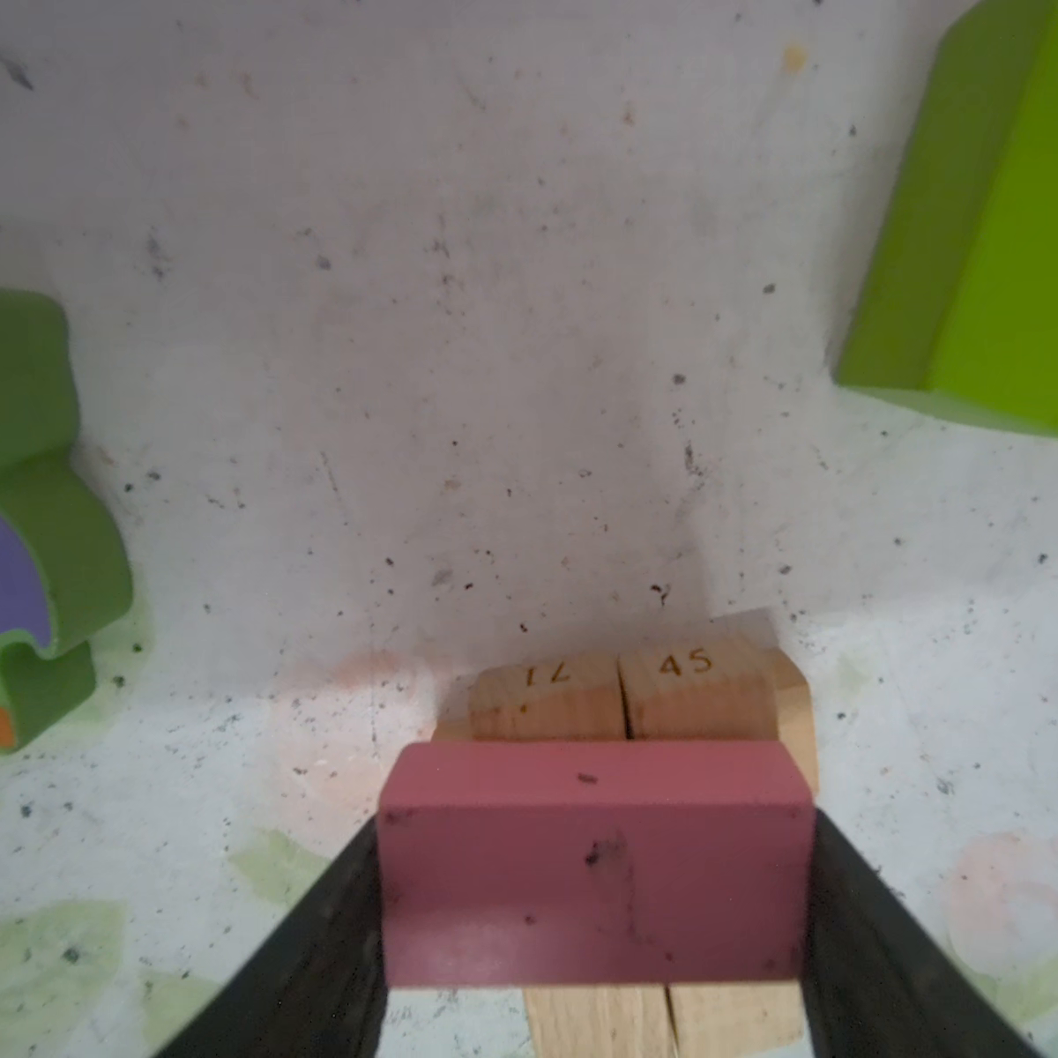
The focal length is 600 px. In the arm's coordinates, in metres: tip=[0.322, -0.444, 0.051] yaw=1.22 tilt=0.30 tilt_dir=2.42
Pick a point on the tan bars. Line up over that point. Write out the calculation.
Tan bars: at (628, 697)
Where the gripper would land: (595, 853)
Gap right in the image: about 0.006 m
Gap up in the image: about 0.020 m
Image right, in the arm's axes = (cos(yaw), sin(yaw)) = (cos(1.22), sin(1.22)) = (0.344, 0.939)
Image up, in the arm's axes = (-sin(yaw), cos(yaw)) = (-0.939, 0.344)
Move = gap right * image right + gap up * image up = 0.006 * (0.344, 0.939) + 0.020 * (-0.939, 0.344) = (-0.017, 0.013) m
Target = tip + move = (0.322, -0.444) + (-0.017, 0.013) = (0.305, -0.431) m
Distance to move = sqrt((-0.017)^2 + 0.013^2) = 0.021 m
Lined up before the move (within 0.02 m)? 0.021 >= 0.02, so no
